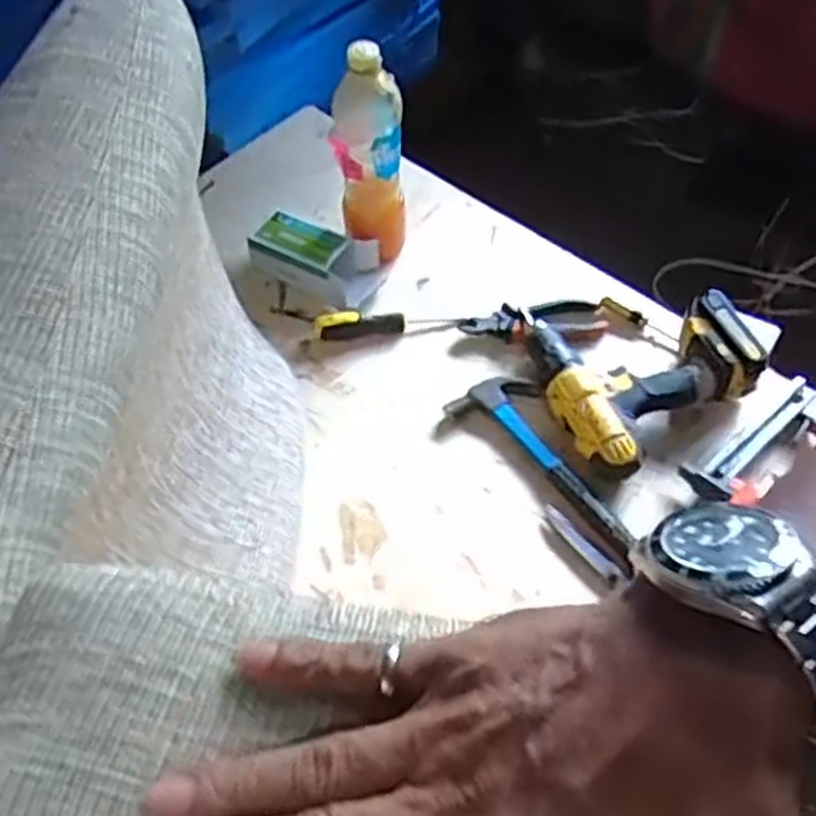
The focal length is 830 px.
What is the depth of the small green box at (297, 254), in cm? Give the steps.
Edges: (247, 244), (340, 283)
Physical size across the view: about 12.5 cm
Apparent size = sqrt((340 - 247)^2 + (283 - 244)^2) = 101 px
Distance from the camera = focal length * physical size / apparent size = 830 * 12.5 / 101 = 102.7 cm
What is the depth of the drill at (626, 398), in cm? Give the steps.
Edges: (552, 416), (726, 297)
Physical size across the view: about 23.1 cm
Apparent size = sqrt((726 - 552)^2 + (416 - 297)^2) = 211 px
Distance from the camera = focal length * physical size / apparent size = 830 * 23.1 / 211 = 90.9 cm
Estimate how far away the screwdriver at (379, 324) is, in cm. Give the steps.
Edges: (313, 323), (461, 323)
Physical size across the view: about 17.6 cm
Apparent size = 461 - 313 = 148 px
Distance from the camera = focal length * physical size / apparent size = 830 * 17.6 / 148 = 98.7 cm
